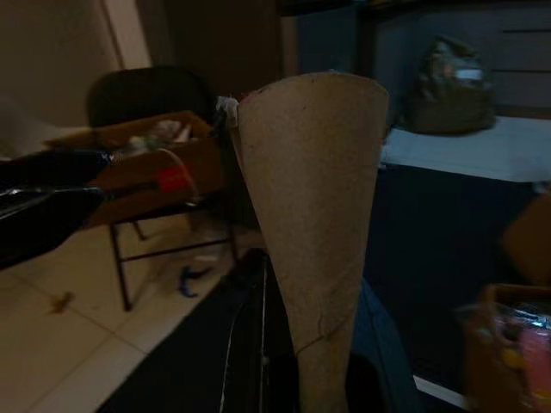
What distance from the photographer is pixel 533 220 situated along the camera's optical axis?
90.9cm

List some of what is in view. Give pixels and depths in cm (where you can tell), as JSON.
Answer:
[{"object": "chair", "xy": [159, 99]}, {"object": "brown cardboard cone", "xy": [315, 206], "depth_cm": 6.3}]

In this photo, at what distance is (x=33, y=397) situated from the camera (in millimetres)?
882

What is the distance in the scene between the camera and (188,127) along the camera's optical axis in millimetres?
1070

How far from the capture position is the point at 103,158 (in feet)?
0.65

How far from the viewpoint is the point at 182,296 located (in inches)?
43.24

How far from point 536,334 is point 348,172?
623 millimetres

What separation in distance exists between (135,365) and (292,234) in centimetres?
102.5

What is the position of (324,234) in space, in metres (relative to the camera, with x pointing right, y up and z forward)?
(0.009, -0.006, 0.063)

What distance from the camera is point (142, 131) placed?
106.0cm

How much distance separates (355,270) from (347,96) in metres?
0.03

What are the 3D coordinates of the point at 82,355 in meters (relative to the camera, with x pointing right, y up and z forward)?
(-0.536, -0.425, 0.959)

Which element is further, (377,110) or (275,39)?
(275,39)

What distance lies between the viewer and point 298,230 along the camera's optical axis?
63mm

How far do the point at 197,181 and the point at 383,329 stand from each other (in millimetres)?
955

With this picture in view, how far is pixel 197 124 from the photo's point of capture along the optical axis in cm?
107.9

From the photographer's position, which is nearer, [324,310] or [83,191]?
[324,310]

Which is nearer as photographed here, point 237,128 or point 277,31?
point 237,128
